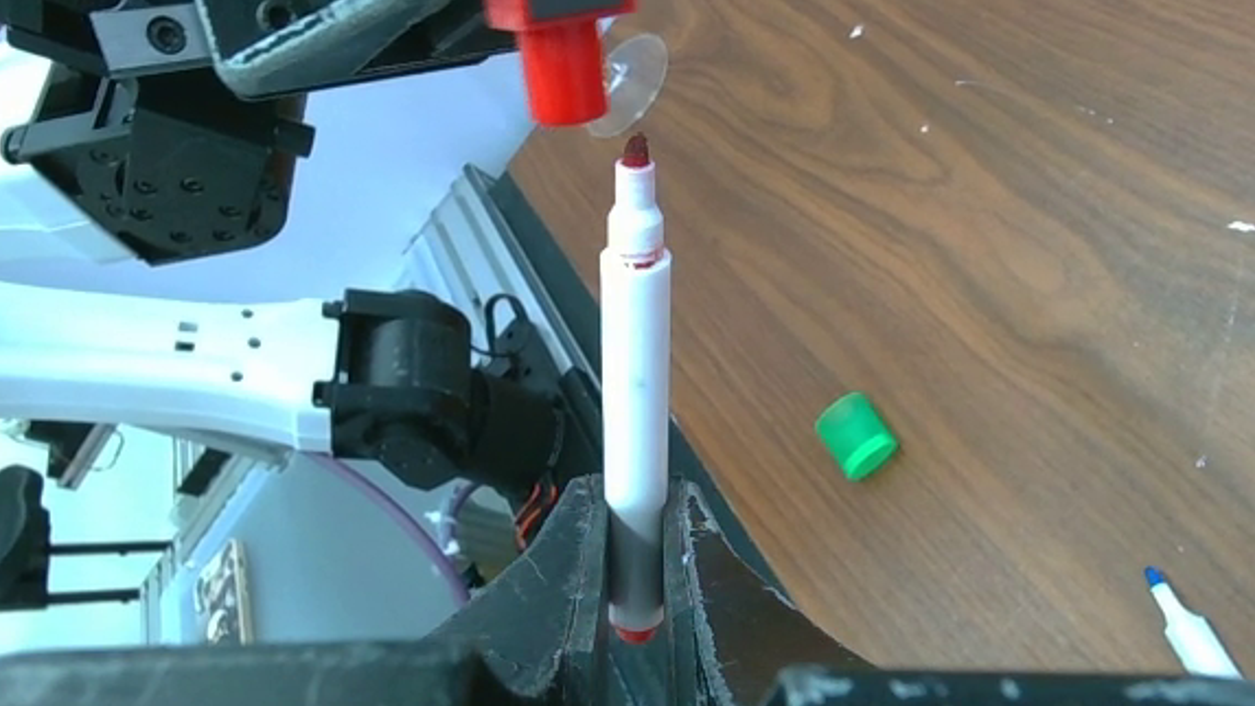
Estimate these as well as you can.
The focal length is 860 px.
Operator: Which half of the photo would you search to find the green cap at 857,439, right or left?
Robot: right
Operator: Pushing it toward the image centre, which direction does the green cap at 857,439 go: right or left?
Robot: left
